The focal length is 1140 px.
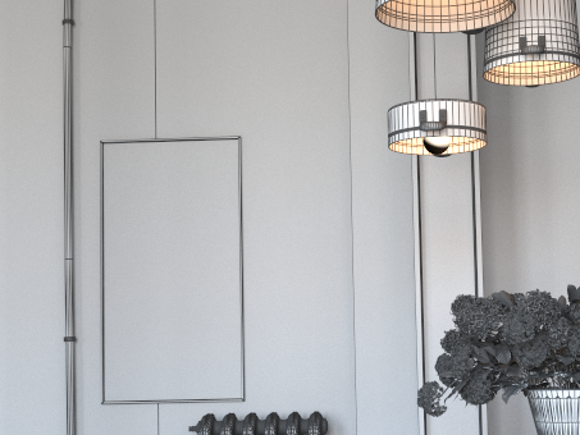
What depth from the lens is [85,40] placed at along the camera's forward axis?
5.98 m

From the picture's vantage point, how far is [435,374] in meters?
4.94

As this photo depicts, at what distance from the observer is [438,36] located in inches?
202

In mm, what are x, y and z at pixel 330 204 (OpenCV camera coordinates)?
(208, -66, 5719)

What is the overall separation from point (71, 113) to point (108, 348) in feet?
3.96

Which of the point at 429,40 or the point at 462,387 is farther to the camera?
the point at 429,40

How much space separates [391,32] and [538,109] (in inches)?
32.1

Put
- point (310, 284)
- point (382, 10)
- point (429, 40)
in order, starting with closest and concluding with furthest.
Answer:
point (382, 10), point (429, 40), point (310, 284)

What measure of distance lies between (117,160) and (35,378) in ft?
3.84

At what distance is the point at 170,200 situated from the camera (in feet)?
19.1

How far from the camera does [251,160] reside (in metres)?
5.80

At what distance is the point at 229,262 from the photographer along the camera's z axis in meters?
5.74

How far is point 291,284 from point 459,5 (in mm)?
2423

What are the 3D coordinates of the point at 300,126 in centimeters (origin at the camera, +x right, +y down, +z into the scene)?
(5, -46, 579)

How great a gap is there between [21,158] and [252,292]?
1382 mm

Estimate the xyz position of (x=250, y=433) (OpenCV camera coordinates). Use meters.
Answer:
(-0.18, 1.01, 5.29)

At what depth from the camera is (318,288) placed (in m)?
5.68

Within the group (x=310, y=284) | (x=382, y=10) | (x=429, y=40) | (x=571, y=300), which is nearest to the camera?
(x=571, y=300)

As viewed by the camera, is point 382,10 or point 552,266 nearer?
point 382,10

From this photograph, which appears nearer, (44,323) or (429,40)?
(429,40)

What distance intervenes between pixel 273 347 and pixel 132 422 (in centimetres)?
80

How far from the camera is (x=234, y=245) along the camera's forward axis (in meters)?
5.75

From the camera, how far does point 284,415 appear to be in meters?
5.62
